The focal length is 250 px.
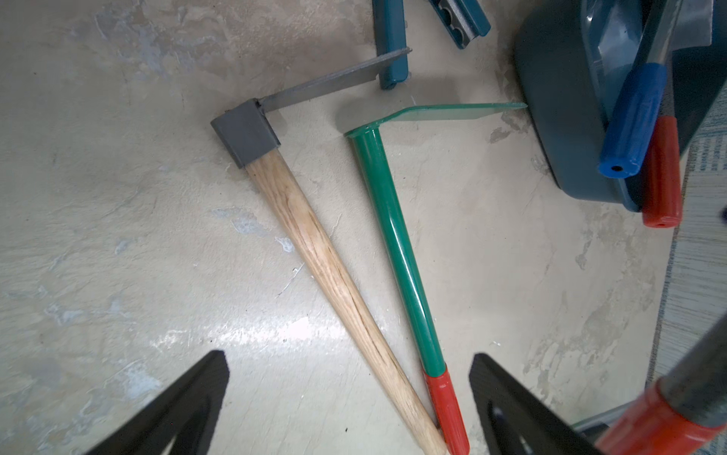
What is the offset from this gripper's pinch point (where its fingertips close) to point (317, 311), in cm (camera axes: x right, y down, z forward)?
(-3.0, 2.0, 11.8)

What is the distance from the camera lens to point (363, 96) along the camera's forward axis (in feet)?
0.69

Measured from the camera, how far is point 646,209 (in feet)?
0.87

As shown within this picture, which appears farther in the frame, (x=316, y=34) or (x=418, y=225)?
(x=418, y=225)

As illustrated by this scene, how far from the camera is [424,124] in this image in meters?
0.24

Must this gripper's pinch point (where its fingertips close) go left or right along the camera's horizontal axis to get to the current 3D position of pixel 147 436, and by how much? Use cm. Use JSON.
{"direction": "left", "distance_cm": 4.7}

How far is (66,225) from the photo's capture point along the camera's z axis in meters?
0.15

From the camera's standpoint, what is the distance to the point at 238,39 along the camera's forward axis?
172mm

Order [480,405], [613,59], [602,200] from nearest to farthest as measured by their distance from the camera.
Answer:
[480,405] → [602,200] → [613,59]

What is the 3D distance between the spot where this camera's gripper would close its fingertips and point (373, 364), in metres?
0.14

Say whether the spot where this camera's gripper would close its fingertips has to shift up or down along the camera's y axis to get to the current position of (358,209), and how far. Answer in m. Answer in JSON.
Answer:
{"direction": "up", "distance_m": 0.060}

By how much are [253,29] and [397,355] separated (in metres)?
0.28

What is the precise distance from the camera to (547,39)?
0.24m

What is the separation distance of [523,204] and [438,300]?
6.24 inches

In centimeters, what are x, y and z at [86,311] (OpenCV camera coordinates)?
(-16.1, 5.1, 15.3)

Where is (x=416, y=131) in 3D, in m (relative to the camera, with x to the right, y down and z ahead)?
(0.059, -0.078, 0.237)

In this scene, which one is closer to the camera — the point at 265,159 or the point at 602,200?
the point at 265,159

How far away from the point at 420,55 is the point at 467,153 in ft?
0.33

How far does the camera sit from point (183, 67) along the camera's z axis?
162 mm

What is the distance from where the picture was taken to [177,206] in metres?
0.17

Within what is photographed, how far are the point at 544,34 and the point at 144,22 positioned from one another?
0.33 m

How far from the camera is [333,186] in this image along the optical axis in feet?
0.69

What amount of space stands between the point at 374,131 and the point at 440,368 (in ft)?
0.70

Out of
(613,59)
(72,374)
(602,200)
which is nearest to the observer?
(72,374)

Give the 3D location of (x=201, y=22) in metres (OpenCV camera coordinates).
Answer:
(-0.097, -0.119, 0.163)

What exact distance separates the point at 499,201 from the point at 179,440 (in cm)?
31.9

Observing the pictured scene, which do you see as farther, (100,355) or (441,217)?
(441,217)
